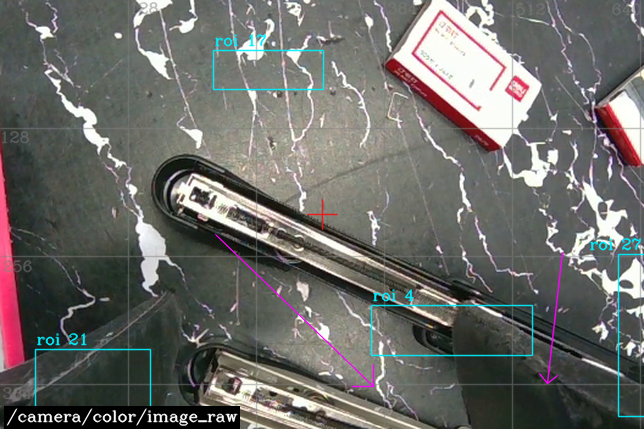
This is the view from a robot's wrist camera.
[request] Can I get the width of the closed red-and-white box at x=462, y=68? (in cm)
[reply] 4.1
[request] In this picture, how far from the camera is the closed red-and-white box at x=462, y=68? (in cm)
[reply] 24.4
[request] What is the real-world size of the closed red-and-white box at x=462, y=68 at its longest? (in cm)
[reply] 6.9
